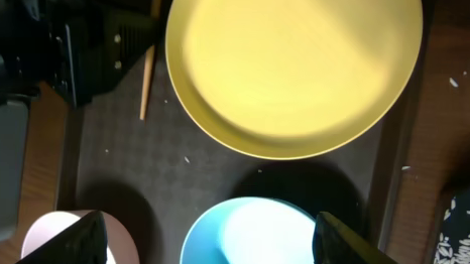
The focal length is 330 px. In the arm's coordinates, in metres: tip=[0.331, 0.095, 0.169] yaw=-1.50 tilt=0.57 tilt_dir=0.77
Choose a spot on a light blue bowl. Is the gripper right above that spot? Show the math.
Light blue bowl: at (247, 258)
Going straight down, the gripper lands at: (292, 165)
Offset right in the image ≈ -0.036 m
Offset up in the image ≈ -0.080 m
Image right, in the arm's axes = (cos(yaw), sin(yaw)) = (cos(-1.50), sin(-1.50)) = (0.071, -0.997)
Image up, in the arm's axes = (-sin(yaw), cos(yaw)) = (0.997, 0.071)
Move = offset right · image right + offset up · image up = -0.036 · (0.071, -0.997) + (-0.080) · (0.997, 0.071) = (-0.082, 0.030) m
Goal = tip + move = (0.331, 0.095) + (-0.082, 0.030) = (0.249, 0.125) m
Distance to move = √((-0.082)² + 0.030²) = 0.087 m
Lined up (within 0.02 m)? 0.087 ≥ 0.02, so no
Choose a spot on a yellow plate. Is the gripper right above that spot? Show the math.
Yellow plate: at (295, 26)
Going straight down, the gripper lands at: (292, 165)
Offset right in the image ≈ 0.002 m
Offset up in the image ≈ 0.107 m
Image right, in the arm's axes = (cos(yaw), sin(yaw)) = (cos(-1.50), sin(-1.50)) = (0.071, -0.997)
Image up, in the arm's axes = (-sin(yaw), cos(yaw)) = (0.997, 0.071)
Move = offset right · image right + offset up · image up = 0.002 · (0.071, -0.997) + 0.107 · (0.997, 0.071) = (0.107, 0.006) m
Goal = tip + move = (0.331, 0.095) + (0.107, 0.006) = (0.438, 0.101) m
Distance to move = √(0.107² + 0.006²) = 0.107 m
Lined up (within 0.02 m)? 0.107 ≥ 0.02, so no
